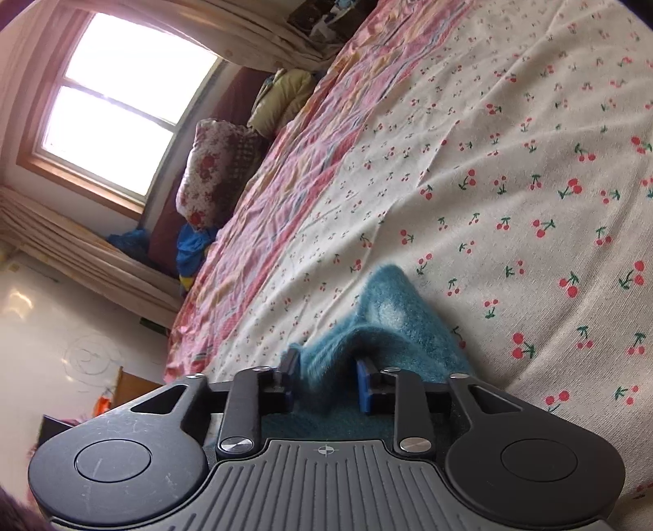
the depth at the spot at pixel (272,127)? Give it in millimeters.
1332
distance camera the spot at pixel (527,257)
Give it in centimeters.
16.0
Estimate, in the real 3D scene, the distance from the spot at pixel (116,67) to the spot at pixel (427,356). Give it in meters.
2.610
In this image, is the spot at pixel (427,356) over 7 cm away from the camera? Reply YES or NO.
YES
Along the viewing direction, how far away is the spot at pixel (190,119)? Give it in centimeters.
175.4
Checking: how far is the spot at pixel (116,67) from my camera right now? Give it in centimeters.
140.3
